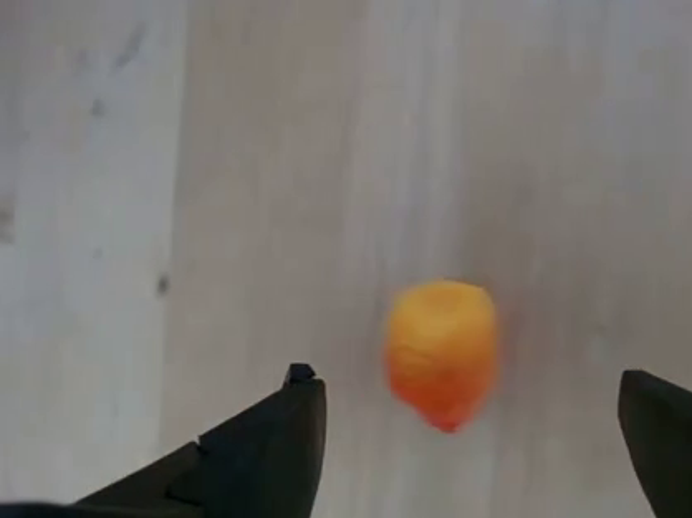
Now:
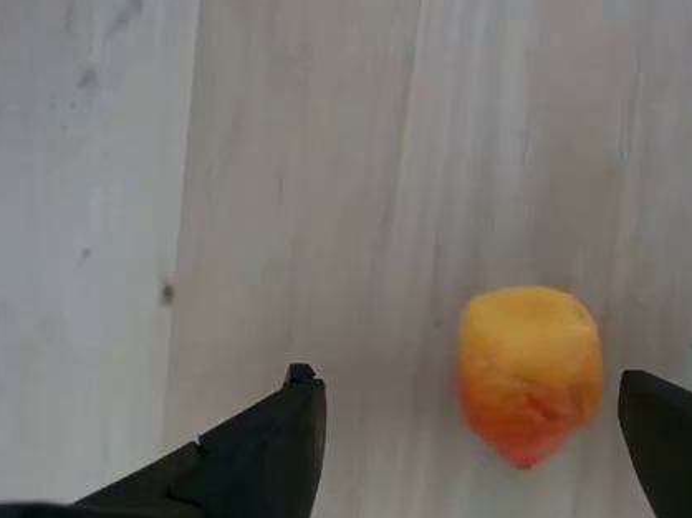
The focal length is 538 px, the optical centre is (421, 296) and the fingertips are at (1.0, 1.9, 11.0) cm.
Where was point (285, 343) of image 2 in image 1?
[259, 329]
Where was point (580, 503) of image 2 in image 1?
[499, 462]
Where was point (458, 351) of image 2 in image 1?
[389, 333]
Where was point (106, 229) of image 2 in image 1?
[112, 232]
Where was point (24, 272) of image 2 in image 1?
[47, 267]
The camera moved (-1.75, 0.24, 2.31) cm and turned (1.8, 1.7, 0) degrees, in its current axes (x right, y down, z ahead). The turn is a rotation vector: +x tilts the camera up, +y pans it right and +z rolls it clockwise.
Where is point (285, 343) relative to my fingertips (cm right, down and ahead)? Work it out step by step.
Match in image 1: (259, 329)
Lens distortion: small
Corrected for the turn = (259, 329) rotated by (-1.8, -1.7, 0) degrees = (241, 346)
Disparity in x = 241 − 285 = -44 px
Pixels from centre = 241 − 421 = -180 px
Depth = (focal length × move right − pixels from centre × move ahead) ÷ disparity = (538 × (-1.75) − (-180) × 2.31) ÷ (-44) = (-941.5 − (-415.8)) ÷ (-44) = -525.7 ÷ (-44) = 11.9 cm
Right of the camera = (x − centre x) × depth ÷ focal length = (285 − 421) × 11.9 ÷ 538 = -3.0 cm
Down from the camera = (y − centre y) × depth ÷ focal length = (343 − 296) × 11.9 ÷ 538 = 1.0 cm
From the fingertips = (right, down, depth) − fingertips = (-3.0, 1.0, 11.9) − (1.0, 1.9, 11.0) = (-4.0, -0.9, 0.9) cm
Would the fingertips close on that exact spot? maybe
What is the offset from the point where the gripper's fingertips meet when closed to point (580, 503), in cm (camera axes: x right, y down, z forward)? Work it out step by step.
Match in image 1: (499, 462)
Lens distortion: small
Corrected for the turn = (499, 462) rotated by (-1.8, -1.7, 0) degrees = (483, 480)
Disparity in x = 483 − 580 = -97 px
Pixels from centre = 483 − 421 = 62 px
Depth = (focal length × move right − pixels from centre × move ahead) ÷ disparity = (538 × (-1.75) − 62 × 2.31) ÷ (-97) = (-941.5 − 143.22) ÷ (-97) = -1084.72 ÷ (-97) = 11.2 cm
Right of the camera = (x − centre x) × depth ÷ focal length = (580 − 421) × 11.2 ÷ 538 = 3.3 cm
Down from the camera = (y − centre y) × depth ÷ focal length = (503 − 296) × 11.2 ÷ 538 = 4.3 cm
From the fingertips = (right, down, depth) − fingertips = (3.3, 4.3, 11.2) − (1.0, 1.9, 11.0) = (2.3, 2.4, 0.2) cm
Would the fingertips close on that exact spot? no
